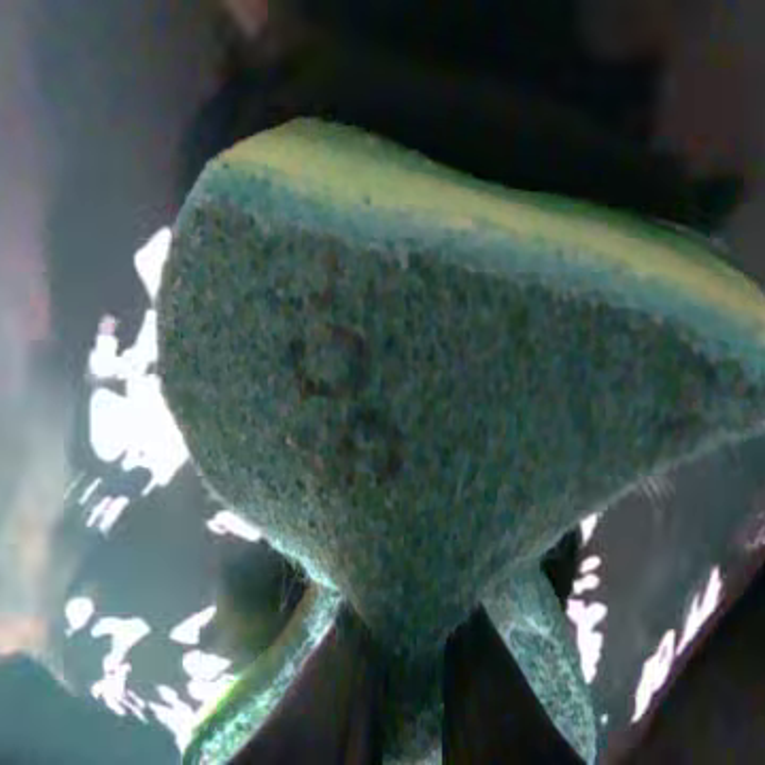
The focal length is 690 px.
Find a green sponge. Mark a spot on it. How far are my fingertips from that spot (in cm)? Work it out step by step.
Where the fingertips would meet: at (401, 628), depth ≈ 9.5 cm
Green sponge: at (462, 347), depth ≈ 7.0 cm
Forward = object depth - fingertip depth = 7.0 - 9.5 = -2.5 cm
Right of the fingertips ≈ 0.6 cm
Down from the fingertips ≈ -3.7 cm
Distance = √(forward² + right² + down²) = √((-2.5)² + 0.6² + (-3.7)²) = 4.5 cm
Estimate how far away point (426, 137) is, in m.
0.089
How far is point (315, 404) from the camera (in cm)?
7.4
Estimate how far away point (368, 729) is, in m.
0.070
